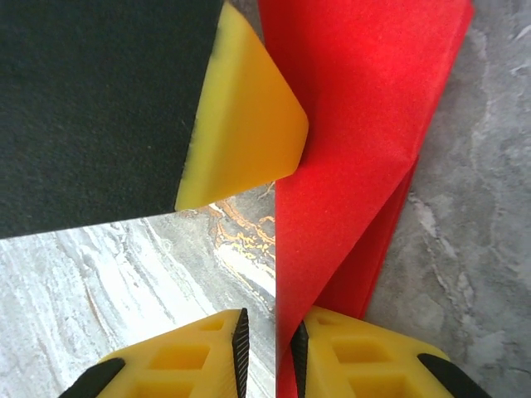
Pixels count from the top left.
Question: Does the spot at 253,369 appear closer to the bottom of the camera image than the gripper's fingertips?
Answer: yes

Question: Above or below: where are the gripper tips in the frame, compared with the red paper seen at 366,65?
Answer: below

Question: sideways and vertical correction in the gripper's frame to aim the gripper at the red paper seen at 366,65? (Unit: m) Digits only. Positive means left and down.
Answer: -0.023, -0.068

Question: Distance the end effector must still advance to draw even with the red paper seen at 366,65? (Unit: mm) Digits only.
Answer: 16

